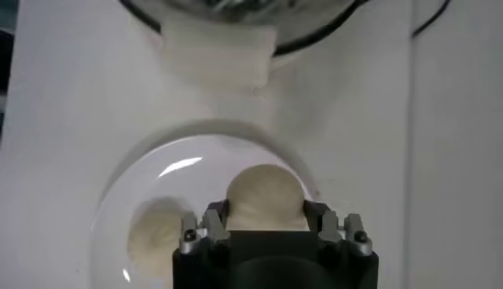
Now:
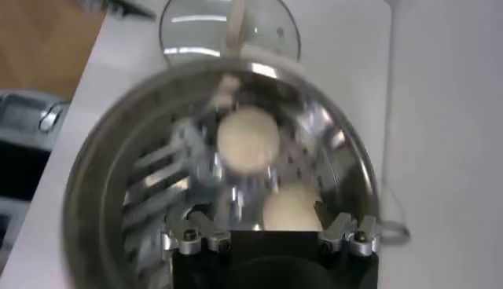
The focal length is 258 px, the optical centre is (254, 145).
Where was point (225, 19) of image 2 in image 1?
out of view
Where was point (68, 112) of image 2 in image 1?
out of view
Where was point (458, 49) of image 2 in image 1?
out of view
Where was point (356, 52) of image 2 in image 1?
out of view
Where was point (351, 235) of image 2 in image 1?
on the gripper
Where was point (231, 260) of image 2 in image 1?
on the gripper
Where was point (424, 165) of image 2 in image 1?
out of view
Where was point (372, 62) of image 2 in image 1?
out of view
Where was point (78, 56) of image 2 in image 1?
out of view
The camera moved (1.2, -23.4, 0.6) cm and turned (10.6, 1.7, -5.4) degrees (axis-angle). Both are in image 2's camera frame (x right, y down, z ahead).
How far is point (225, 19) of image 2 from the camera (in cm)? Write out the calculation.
In image 1: out of view, so can't triangulate
Depth by eye ≈ 52.2 cm
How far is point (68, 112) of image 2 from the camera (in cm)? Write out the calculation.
In image 1: out of view, so can't triangulate
Depth by eye ≈ 43.5 cm
